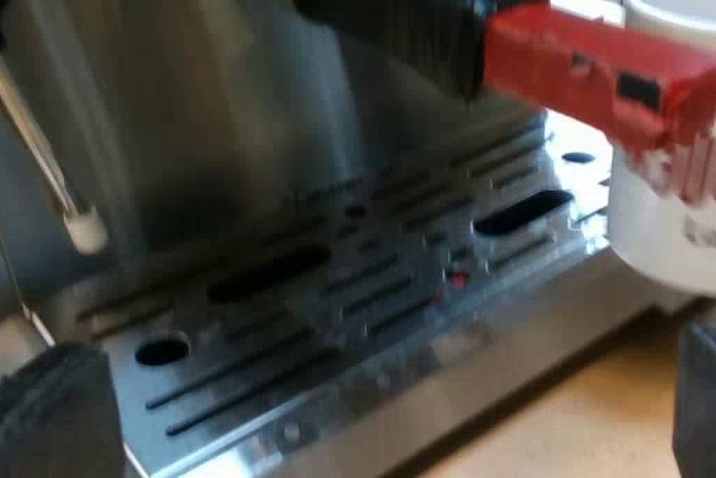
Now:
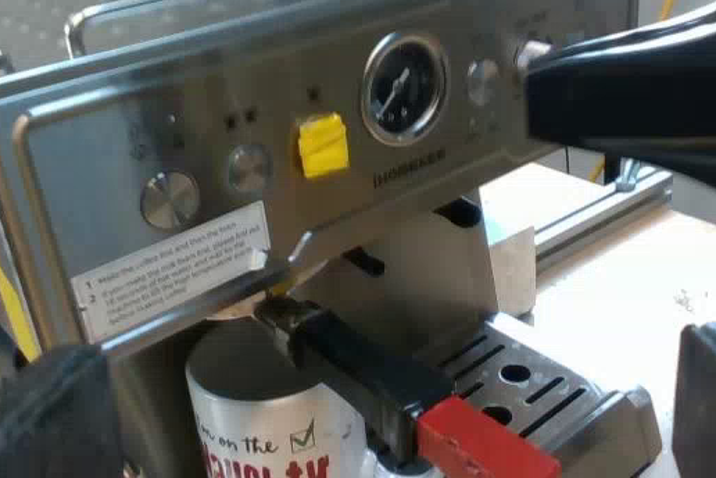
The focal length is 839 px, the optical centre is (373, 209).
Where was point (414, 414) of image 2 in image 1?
[481, 12]
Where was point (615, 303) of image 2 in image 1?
hidden
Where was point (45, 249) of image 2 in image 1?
out of view
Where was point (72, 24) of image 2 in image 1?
out of view
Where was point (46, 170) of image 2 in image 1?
out of view
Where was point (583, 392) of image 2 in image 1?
hidden
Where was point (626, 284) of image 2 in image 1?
hidden
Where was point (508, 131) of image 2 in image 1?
out of view
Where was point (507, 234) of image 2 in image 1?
hidden
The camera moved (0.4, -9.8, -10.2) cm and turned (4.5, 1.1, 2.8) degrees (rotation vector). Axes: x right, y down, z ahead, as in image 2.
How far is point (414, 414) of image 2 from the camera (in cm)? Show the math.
Match in image 1: (481, 12)
Lens distortion: small
Without the rotation = (481, 12) rotated by (-4.5, -1.1, -2.8) degrees = (455, 76)
Parallax in y = 76 - 414 = -338 px
Pixels from centre = 76 - 209 = -133 px
Depth = (focal length * move down - pixels from centre * move ahead) / parallax = (839 * (-9.8) - (-133) * (-10.2)) / (-338) = (-8222.2 - 1356.6) / (-338) = -9578.8 / (-338) = 28.3 cm
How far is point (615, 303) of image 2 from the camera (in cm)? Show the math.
Match in image 1: hidden, so can't triangulate
Depth by eye: about 68.2 cm
